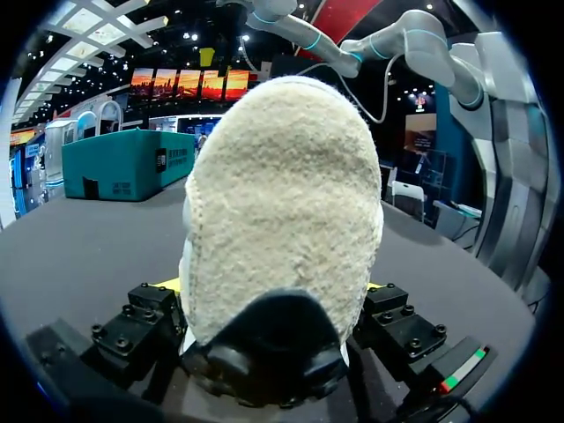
1. What depth would a depth sensor at the camera report for the surface at (422,128)?
1) 9.6 feet 2) 6.0 feet
1
2. What depth would a depth sensor at the camera report for the surface at (168,101)?
1) 13.6 feet 2) 23.6 feet
1
3. What depth would a depth sensor at the camera report for the surface at (173,85)?
1) 2.9 feet 2) 6.1 feet 3) 1.3 feet 4) 13.0 feet
4
4. What depth would a depth sensor at the camera report for the surface at (409,152)?
1) 11.3 feet 2) 4.8 feet 3) 7.4 feet
1
5. What depth would a depth sensor at the camera report for the surface at (133,167)?
1) 4.1 feet 2) 0.9 feet 3) 1.9 feet 4) 8.7 feet
2
6. What depth would a depth sensor at the camera report for the surface at (242,80)?
1) 14.8 feet 2) 25.2 feet
1
